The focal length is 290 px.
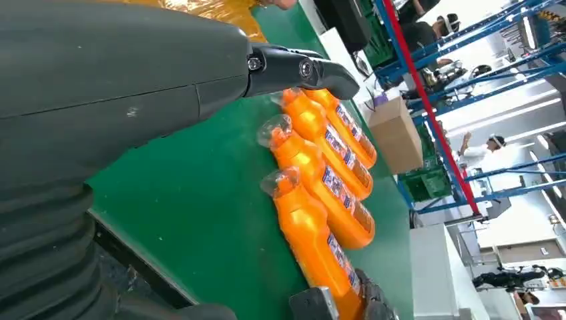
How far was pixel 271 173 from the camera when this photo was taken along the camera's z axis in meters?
0.46

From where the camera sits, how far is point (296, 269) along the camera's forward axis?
1.401ft

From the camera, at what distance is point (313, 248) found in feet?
1.25

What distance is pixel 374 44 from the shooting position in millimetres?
2303

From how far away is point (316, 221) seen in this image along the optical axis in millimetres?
388

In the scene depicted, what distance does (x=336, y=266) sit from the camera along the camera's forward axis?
38.5 cm

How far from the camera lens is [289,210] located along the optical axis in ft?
1.29

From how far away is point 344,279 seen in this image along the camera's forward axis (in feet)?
1.26

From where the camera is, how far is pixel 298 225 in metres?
0.39
